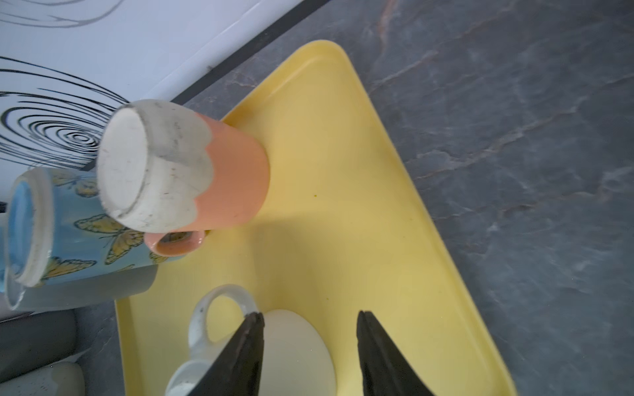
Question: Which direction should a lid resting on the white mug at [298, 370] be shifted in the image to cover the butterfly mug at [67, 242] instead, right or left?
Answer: left

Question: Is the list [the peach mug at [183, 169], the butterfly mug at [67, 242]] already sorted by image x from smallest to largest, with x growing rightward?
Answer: no

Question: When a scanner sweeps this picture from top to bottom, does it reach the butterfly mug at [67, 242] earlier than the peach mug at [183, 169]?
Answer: no

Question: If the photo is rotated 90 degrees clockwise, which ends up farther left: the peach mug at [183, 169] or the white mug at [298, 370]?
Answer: the white mug

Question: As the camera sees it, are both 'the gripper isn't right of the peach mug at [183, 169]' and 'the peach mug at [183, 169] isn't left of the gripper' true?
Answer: no

